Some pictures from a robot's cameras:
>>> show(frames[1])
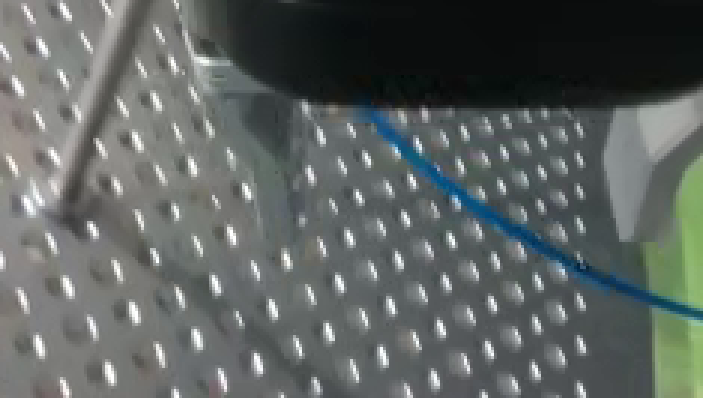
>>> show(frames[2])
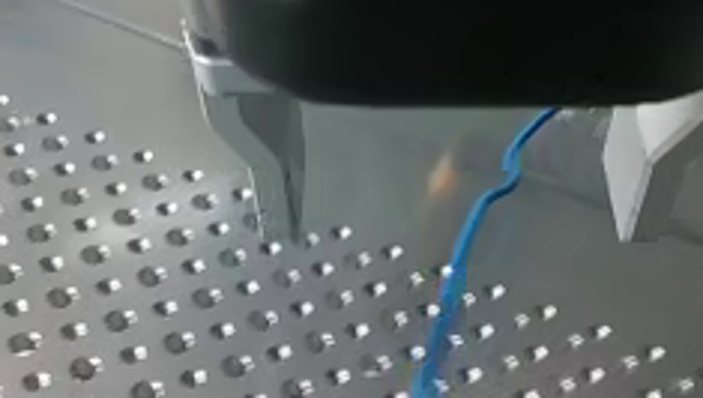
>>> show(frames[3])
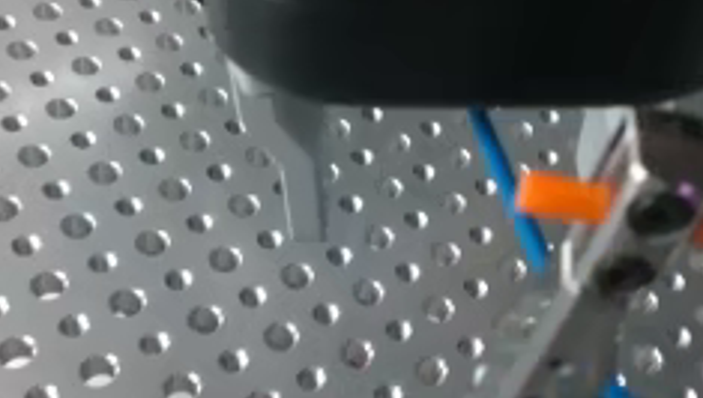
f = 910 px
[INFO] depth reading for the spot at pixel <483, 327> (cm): 24.9
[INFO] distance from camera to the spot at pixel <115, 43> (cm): 29.6
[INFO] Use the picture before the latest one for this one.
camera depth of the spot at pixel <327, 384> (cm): 28.9
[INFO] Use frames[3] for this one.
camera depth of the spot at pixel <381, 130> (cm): 29.0
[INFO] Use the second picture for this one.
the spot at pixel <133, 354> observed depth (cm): 28.4
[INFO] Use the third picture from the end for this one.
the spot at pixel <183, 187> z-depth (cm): 30.5
